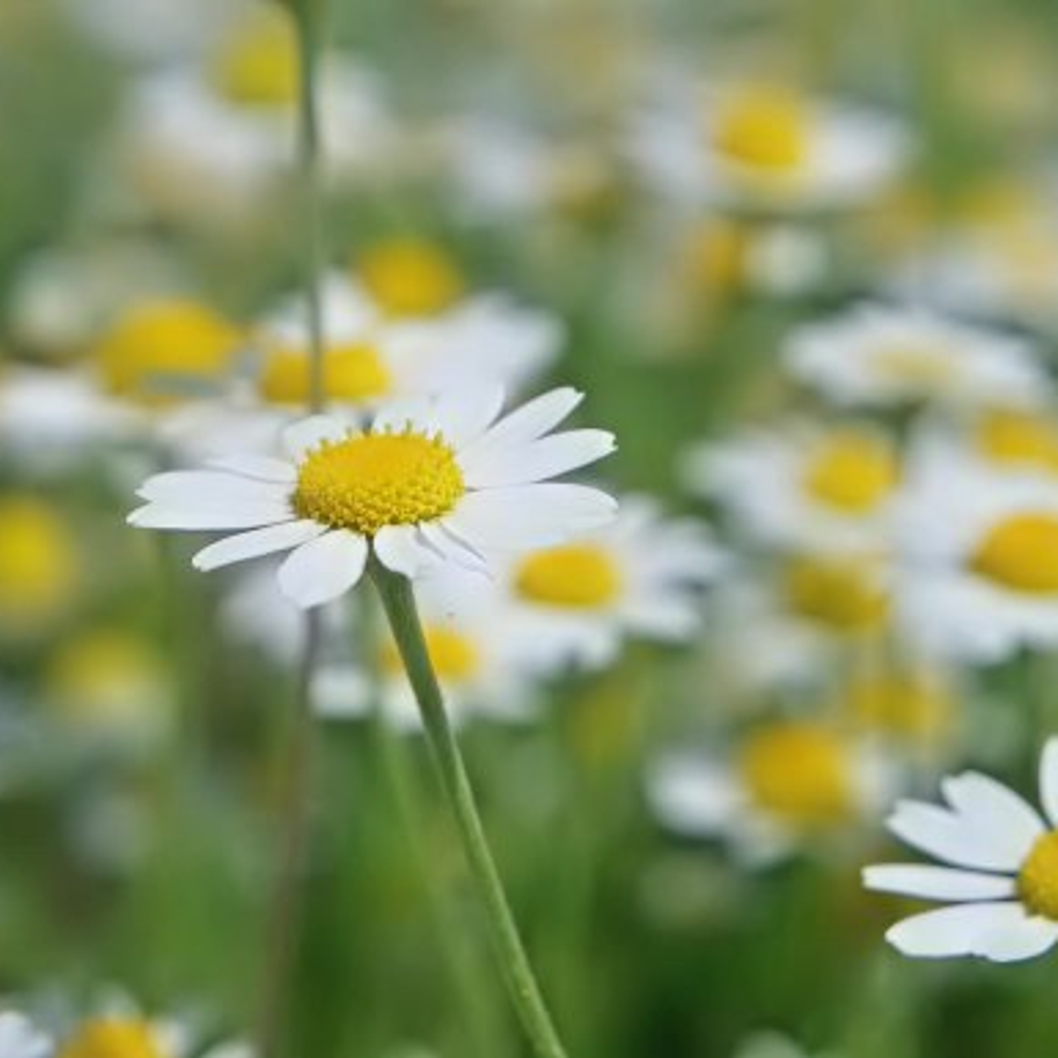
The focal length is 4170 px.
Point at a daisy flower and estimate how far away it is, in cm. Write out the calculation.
Pixel: (394, 493)
Edges: (130, 520), (614, 449)
Apparent size = √((614 − 130)² + (520 − 449)²) = 489 px
Actual size ≈ 2.6 cm
Depth = focal length × actual size ÷ apparent size = 4170 × 2.6 ÷ 489 = 22.2 cm
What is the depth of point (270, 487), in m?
0.224
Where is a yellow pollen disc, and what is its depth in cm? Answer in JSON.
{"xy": [377, 482], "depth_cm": 21.8}
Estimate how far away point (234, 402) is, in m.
0.278
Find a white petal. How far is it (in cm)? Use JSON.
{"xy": [938, 883], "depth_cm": 21.9}
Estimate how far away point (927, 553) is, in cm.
28.8
